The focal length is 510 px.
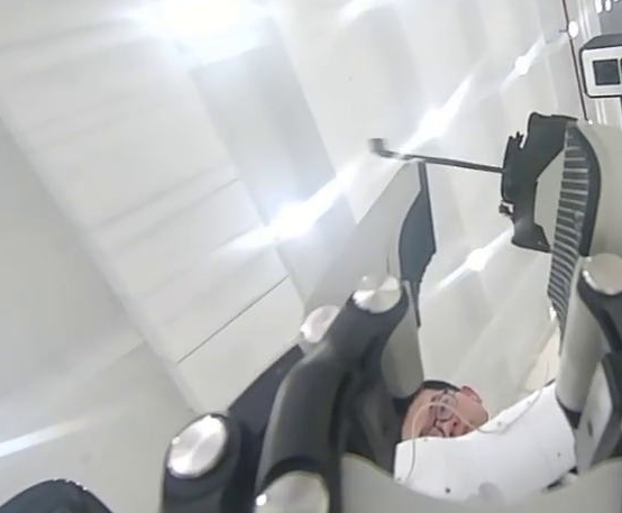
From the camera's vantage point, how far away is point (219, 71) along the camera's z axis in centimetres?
567.8

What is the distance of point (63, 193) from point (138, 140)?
30.30 inches

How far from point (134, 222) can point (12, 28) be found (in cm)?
205.2

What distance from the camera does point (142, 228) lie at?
5.936m

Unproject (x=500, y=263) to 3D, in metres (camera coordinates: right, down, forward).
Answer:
(2.650, 0.139, 6.859)

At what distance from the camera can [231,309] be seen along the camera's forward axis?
251.27 inches

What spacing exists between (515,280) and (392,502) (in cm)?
750.2

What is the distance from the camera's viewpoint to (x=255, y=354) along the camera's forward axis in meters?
6.585

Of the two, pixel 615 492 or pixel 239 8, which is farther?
pixel 239 8

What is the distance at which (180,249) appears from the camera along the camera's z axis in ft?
19.947

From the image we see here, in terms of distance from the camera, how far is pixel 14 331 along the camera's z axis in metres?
6.098

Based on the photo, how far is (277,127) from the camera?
19.599 ft

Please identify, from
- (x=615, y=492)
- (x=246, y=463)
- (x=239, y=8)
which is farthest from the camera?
(x=239, y=8)

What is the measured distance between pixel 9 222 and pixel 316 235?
2753mm

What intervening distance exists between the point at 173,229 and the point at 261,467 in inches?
239.92

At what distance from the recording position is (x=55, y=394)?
623.3cm

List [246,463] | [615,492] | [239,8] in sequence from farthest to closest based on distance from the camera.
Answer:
[239,8] > [246,463] > [615,492]

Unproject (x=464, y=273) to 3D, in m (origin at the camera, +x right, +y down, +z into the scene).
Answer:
(2.030, 0.249, 6.603)

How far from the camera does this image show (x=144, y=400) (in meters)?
6.385

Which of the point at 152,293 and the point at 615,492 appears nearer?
the point at 615,492

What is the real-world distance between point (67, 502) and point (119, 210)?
17.863 ft

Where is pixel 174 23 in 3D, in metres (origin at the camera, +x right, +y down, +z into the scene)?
(-1.325, -2.397, 5.493)

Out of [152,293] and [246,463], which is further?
[152,293]
